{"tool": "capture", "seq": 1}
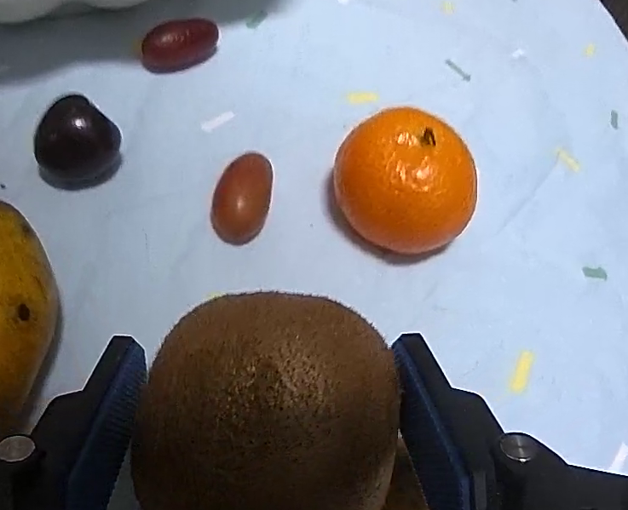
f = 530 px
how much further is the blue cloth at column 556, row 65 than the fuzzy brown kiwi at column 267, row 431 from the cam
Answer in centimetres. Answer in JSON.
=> {"estimate_cm": 17.0}
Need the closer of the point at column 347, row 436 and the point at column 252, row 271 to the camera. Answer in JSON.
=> {"estimate": "point at column 347, row 436"}
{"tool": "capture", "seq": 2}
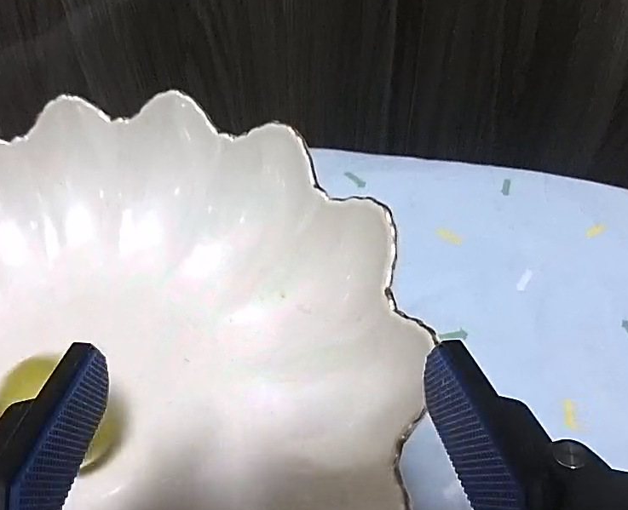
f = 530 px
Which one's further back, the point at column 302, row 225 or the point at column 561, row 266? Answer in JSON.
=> {"estimate": "point at column 561, row 266"}
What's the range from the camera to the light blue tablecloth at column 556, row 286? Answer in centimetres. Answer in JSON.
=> {"estimate_cm": 26.1}
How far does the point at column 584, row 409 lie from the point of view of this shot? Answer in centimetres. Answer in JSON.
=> {"estimate_cm": 21.8}
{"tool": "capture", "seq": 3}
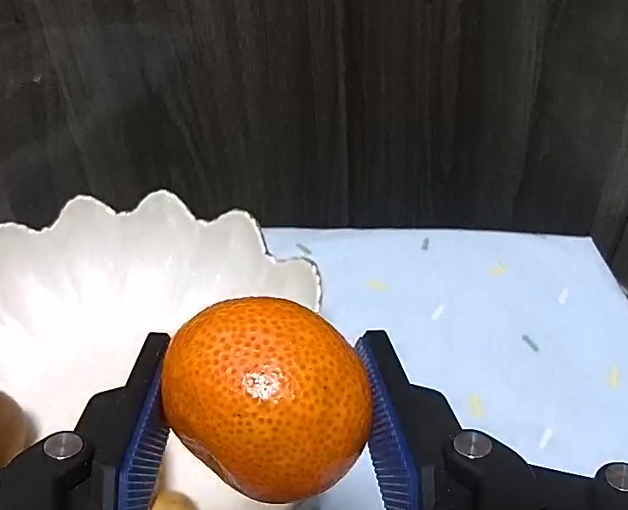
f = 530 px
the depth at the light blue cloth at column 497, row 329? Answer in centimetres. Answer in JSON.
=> {"estimate_cm": 33.9}
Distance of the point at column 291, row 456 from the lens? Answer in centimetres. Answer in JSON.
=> {"estimate_cm": 8.5}
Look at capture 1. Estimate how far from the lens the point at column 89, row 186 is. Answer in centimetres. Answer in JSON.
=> {"estimate_cm": 15.7}
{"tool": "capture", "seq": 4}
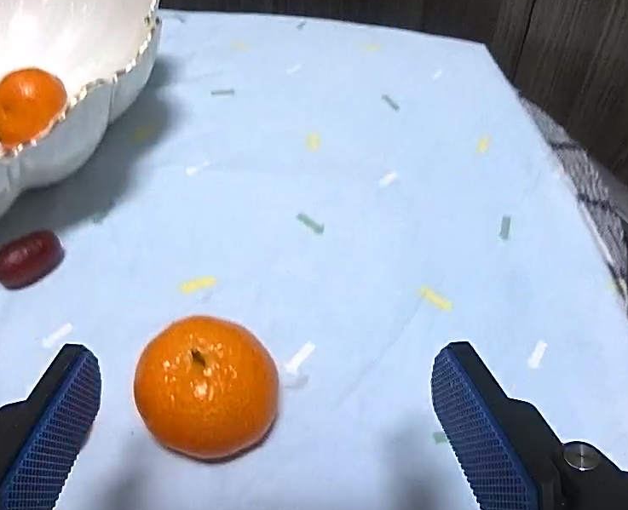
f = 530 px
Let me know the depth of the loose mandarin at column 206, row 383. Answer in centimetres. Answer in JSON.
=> {"estimate_cm": 14.8}
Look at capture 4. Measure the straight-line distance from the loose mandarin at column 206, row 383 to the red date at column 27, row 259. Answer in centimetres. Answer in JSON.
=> {"estimate_cm": 10.9}
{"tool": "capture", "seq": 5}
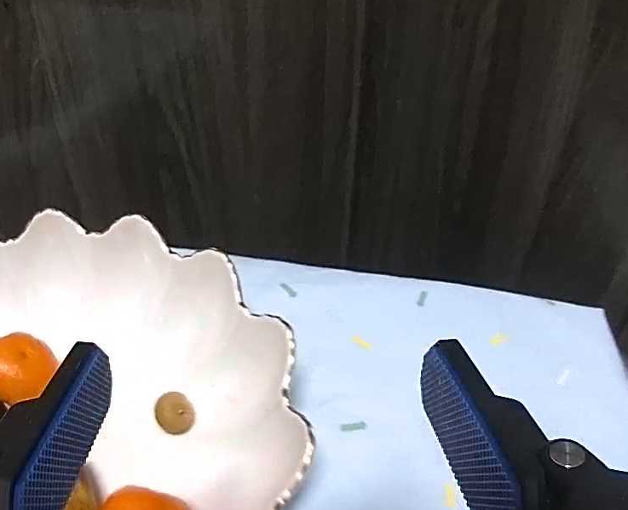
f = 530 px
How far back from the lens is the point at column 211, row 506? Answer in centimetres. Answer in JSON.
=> {"estimate_cm": 24.4}
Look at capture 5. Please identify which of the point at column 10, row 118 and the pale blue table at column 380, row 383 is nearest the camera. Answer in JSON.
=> {"estimate": "pale blue table at column 380, row 383"}
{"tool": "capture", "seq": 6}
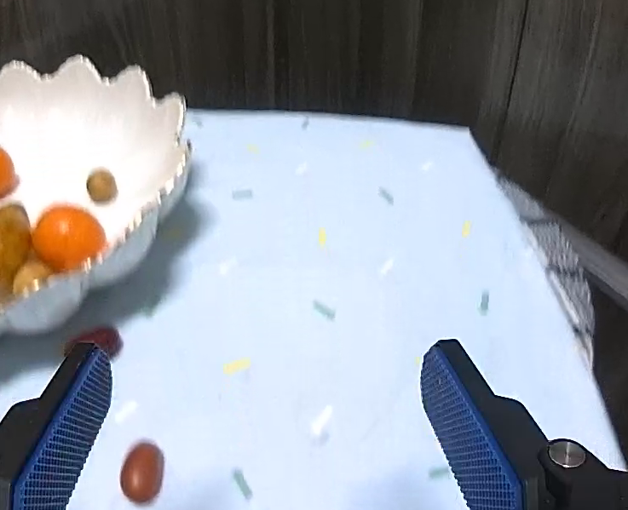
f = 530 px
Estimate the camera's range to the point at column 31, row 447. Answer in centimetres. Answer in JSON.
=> {"estimate_cm": 7.6}
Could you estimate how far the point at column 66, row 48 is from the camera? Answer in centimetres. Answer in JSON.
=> {"estimate_cm": 52.3}
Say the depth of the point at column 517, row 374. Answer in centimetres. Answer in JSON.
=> {"estimate_cm": 25.9}
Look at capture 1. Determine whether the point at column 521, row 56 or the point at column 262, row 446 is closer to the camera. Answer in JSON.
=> {"estimate": "point at column 262, row 446"}
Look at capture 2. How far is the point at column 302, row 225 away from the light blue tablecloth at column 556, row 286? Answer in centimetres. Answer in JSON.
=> {"estimate_cm": 14.3}
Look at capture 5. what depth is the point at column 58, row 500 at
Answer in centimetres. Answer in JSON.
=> {"estimate_cm": 8.1}
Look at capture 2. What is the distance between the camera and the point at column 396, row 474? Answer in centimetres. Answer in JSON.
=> {"estimate_cm": 15.1}
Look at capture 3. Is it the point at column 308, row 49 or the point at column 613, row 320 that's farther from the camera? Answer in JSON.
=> {"estimate": "point at column 308, row 49"}
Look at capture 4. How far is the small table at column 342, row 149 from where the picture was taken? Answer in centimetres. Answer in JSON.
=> {"estimate_cm": 27.6}
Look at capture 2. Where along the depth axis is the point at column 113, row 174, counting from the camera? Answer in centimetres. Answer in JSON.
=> {"estimate_cm": 25.6}
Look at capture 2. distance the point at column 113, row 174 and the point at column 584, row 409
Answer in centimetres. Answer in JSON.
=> {"estimate_cm": 26.2}
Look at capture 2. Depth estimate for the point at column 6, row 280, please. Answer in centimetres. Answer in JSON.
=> {"estimate_cm": 24.8}
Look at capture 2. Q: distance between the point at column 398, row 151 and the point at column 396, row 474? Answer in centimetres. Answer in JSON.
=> {"estimate_cm": 55.2}
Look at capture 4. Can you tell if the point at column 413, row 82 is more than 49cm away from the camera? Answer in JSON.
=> {"estimate": false}
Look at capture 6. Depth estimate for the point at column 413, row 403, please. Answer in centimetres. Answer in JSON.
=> {"estimate_cm": 24.9}
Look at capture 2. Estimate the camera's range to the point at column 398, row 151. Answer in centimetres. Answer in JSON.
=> {"estimate_cm": 65.9}
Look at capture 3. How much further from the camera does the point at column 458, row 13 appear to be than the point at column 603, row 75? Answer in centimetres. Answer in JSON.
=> {"estimate_cm": 9.0}
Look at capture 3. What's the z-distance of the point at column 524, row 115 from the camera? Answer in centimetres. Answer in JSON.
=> {"estimate_cm": 43.1}
